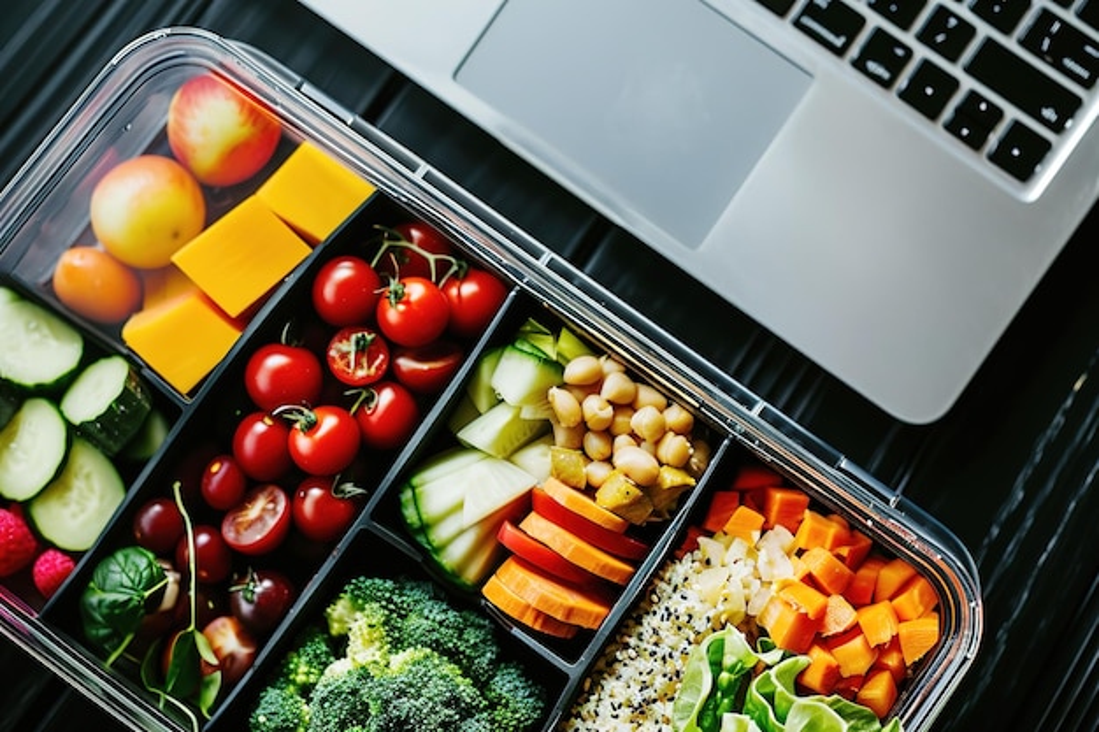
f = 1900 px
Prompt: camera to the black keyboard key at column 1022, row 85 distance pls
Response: 0.61 metres

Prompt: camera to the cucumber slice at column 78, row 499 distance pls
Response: 0.64 metres

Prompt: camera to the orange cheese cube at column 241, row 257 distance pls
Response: 0.63 metres

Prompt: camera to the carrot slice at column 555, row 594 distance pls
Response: 0.62 metres

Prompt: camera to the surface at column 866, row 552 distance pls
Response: 0.63 metres

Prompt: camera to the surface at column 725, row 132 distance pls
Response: 0.63 metres

